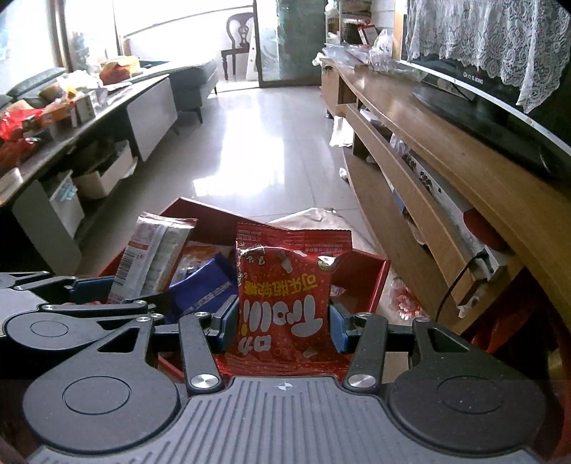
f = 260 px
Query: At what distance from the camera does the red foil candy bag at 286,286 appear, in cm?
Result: The depth is 12.3 centimeters.
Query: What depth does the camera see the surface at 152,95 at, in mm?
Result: Depth: 980 millimeters.
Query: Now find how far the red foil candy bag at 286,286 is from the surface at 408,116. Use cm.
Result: roughly 47.1 centimeters
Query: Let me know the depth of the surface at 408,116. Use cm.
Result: Roughly 43.5 centimeters.
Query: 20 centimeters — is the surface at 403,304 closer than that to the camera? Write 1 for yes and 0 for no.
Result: 0
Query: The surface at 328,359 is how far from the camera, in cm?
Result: Around 11.4 centimeters.
